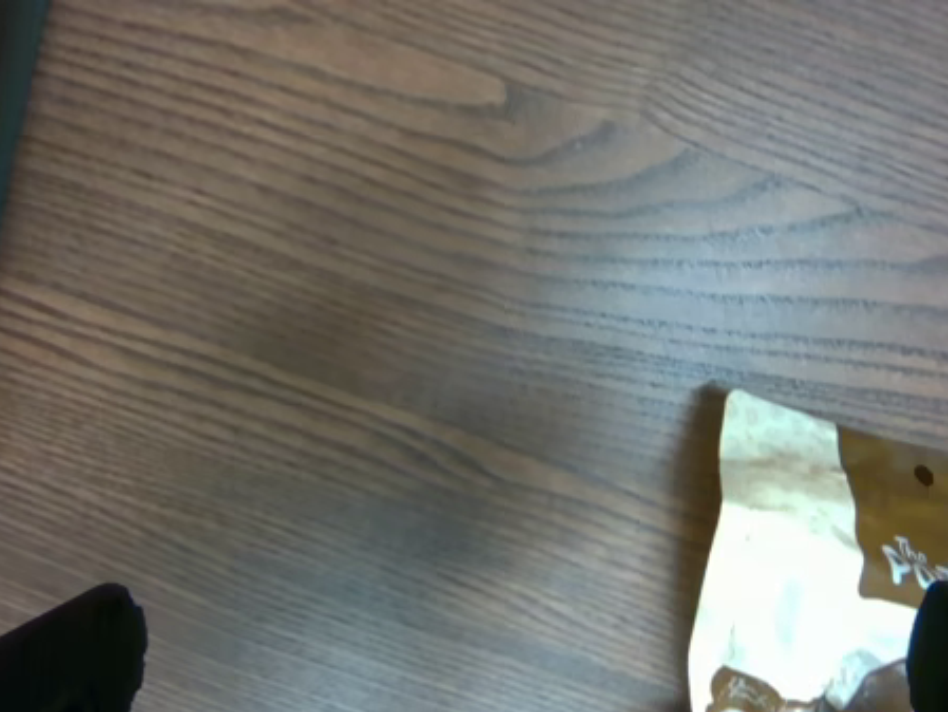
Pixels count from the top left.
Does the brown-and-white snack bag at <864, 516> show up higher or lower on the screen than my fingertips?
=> Higher
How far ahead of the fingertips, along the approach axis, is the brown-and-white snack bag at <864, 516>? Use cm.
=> 11.4 centimetres
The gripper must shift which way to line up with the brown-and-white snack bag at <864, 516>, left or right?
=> Right
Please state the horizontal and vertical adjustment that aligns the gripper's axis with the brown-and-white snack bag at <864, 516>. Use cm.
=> 11.9 centimetres to the right; 6.8 centimetres down
